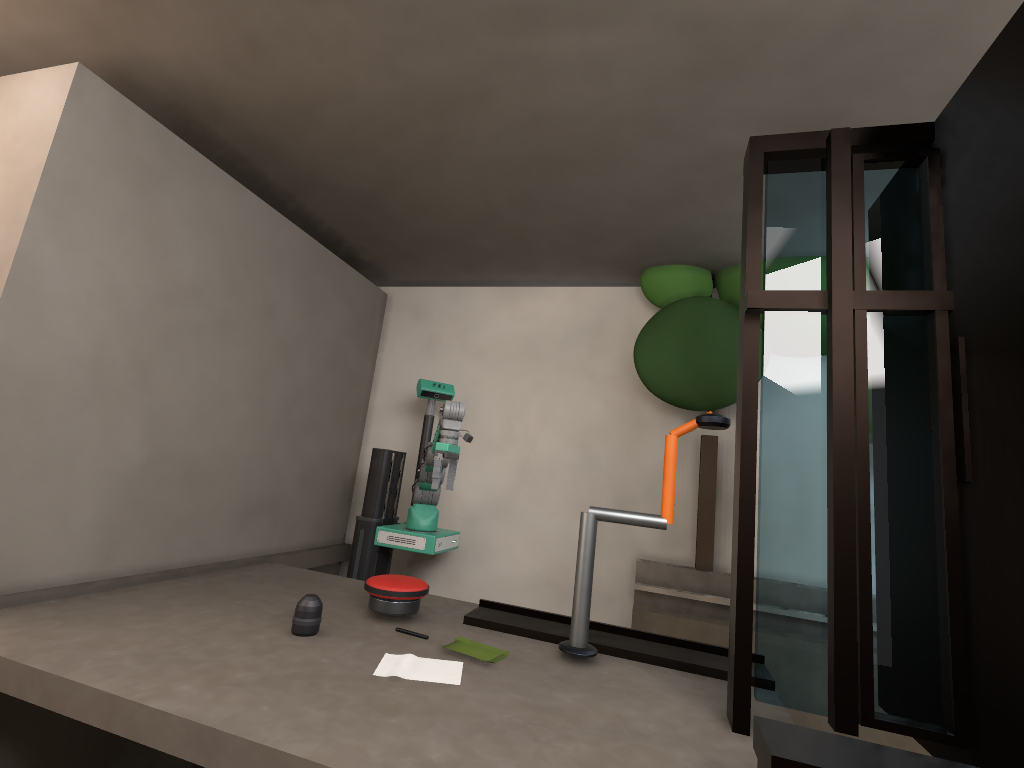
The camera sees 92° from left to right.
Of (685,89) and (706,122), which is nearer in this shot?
(685,89)

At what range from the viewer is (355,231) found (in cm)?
242.8

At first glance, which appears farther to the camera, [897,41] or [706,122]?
[706,122]

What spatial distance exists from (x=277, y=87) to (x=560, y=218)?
1.108m

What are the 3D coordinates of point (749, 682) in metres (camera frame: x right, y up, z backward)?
(0.511, -0.642, -1.060)

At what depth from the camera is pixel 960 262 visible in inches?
41.58

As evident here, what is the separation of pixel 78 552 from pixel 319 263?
4.803 ft

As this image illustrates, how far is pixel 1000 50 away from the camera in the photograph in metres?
0.966

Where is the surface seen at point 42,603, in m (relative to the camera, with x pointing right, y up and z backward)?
(-1.255, -0.587, -1.317)

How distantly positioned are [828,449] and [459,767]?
3.135 feet

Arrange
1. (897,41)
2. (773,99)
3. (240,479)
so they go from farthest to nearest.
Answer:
(240,479)
(773,99)
(897,41)

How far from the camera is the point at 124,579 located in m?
1.551

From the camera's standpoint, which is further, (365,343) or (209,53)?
(365,343)

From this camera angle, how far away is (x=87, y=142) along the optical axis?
1.414 m

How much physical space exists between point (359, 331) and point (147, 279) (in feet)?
3.853

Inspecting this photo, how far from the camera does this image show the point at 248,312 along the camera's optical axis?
199.2cm

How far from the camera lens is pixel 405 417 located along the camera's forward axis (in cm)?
276.6

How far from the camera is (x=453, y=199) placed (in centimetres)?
203.8

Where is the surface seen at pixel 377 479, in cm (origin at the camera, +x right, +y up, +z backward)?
(-61.0, -43.3, -223.4)

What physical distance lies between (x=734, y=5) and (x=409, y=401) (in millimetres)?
2205

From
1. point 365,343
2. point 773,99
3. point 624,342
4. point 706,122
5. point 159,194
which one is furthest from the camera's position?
point 365,343

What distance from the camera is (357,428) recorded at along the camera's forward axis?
9.045 ft

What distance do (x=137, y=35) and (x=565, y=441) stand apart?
7.033ft
